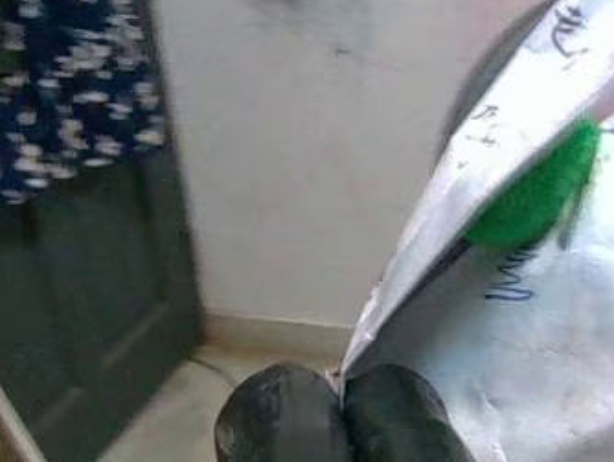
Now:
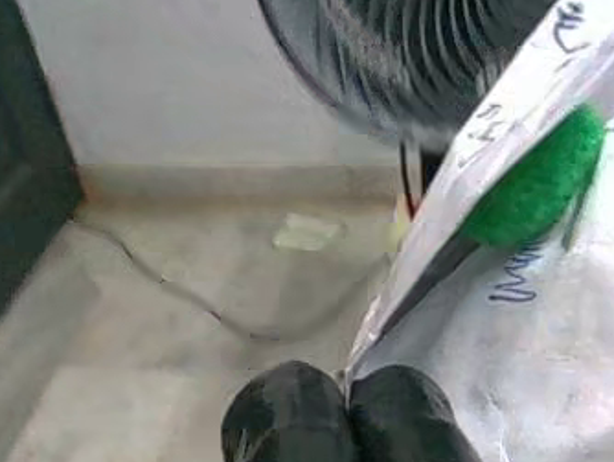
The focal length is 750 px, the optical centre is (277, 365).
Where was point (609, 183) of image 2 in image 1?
moved
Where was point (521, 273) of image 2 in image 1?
moved
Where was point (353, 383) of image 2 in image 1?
on the gripper
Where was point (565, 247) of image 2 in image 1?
moved
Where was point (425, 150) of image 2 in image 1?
hidden
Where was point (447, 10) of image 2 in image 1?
hidden
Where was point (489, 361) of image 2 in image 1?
moved
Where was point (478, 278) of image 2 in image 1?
moved
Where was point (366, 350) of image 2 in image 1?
on the gripper
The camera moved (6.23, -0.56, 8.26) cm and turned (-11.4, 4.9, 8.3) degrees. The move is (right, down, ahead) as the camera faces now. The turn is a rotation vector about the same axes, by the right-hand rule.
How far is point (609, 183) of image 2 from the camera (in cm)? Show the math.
Match in image 1: it moved, so can't triangulate
Estimated depth ≈ 10.5 cm
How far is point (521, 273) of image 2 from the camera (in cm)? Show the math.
Match in image 1: it moved, so can't triangulate
Estimated depth ≈ 10.9 cm
